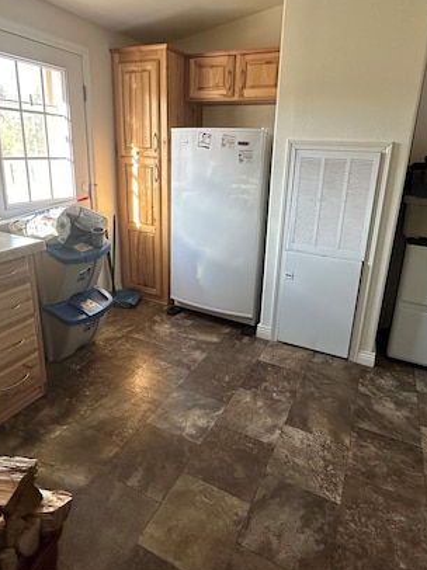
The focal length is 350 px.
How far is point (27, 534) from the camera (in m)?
0.919
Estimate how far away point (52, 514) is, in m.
0.966
